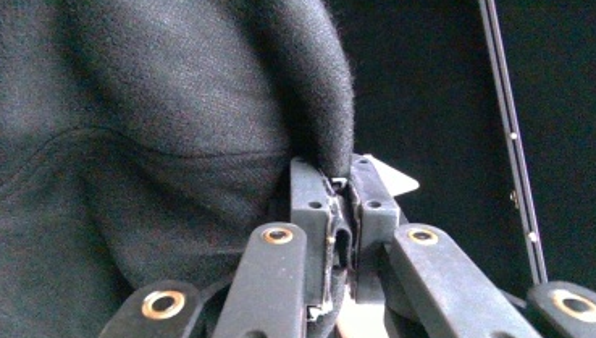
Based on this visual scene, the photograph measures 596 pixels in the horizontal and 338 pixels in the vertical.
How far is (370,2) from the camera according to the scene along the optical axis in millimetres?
1236

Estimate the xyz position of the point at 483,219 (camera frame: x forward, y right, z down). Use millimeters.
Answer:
(1187, 631, 170)

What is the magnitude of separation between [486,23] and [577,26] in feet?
0.772

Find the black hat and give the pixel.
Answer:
(120, 133)

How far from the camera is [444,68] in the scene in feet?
3.834

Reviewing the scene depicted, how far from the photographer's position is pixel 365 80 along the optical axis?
128.4 cm

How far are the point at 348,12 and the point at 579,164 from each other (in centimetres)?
89.5

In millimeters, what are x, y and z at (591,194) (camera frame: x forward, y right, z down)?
(1031, 873, 77)

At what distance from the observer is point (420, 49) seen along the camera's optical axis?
1192 mm

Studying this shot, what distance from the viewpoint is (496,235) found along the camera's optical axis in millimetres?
1177

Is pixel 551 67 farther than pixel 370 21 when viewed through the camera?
No

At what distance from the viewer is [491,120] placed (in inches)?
44.59

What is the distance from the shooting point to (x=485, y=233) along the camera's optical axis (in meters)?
1.192

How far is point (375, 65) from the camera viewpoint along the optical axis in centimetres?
126.2

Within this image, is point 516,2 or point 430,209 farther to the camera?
point 430,209

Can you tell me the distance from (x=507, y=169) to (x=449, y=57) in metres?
0.412
